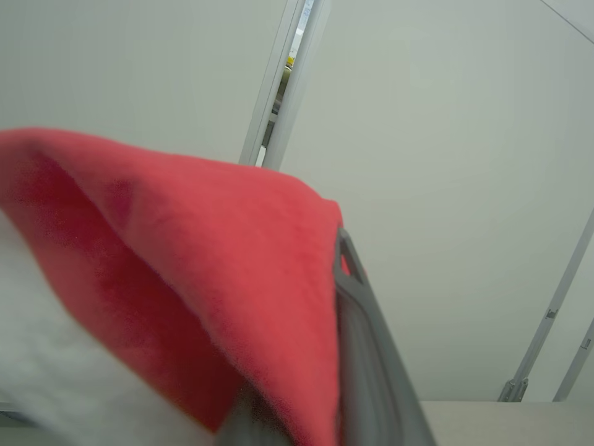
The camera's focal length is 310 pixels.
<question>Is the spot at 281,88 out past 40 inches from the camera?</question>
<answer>No.</answer>
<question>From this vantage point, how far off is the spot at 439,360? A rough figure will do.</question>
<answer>35 inches.</answer>
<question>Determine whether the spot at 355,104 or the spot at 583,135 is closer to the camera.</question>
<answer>The spot at 355,104.</answer>
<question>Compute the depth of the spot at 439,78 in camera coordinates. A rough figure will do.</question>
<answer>25 inches.</answer>
